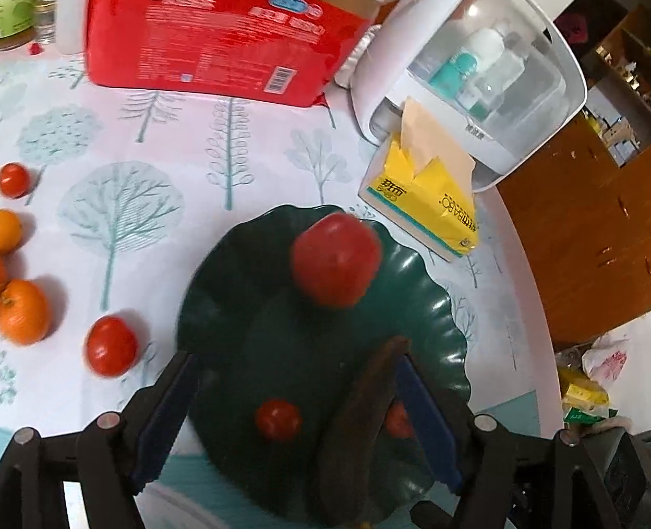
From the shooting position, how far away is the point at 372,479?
0.619ft

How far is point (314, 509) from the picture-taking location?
15.3 cm

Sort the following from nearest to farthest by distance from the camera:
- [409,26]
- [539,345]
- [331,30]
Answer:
[331,30]
[409,26]
[539,345]

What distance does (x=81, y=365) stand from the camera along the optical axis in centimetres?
14.5

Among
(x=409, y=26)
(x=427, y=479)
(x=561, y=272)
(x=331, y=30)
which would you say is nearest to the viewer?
(x=427, y=479)

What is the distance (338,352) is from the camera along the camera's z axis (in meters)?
0.231

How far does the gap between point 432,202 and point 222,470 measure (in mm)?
290

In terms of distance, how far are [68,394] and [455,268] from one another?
15.34 inches

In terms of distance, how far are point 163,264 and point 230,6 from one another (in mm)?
228

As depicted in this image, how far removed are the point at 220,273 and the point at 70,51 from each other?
36.7cm

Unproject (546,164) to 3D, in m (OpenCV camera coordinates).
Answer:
(1.304, -0.583, 1.486)

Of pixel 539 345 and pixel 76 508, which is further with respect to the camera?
pixel 539 345

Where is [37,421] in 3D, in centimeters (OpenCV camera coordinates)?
(-16.7, 9.3, 11.4)

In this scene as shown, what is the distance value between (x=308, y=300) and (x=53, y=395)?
192mm

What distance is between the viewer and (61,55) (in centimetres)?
22.9

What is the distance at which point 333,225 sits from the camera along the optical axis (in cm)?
19.7

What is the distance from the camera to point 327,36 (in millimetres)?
262

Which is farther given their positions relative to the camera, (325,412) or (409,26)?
(409,26)

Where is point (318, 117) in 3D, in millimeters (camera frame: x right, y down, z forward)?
(-5, -185, 375)

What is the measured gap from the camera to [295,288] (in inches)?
9.34

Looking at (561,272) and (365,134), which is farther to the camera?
(561,272)

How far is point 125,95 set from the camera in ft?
0.815

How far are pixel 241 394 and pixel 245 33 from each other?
0.302 m
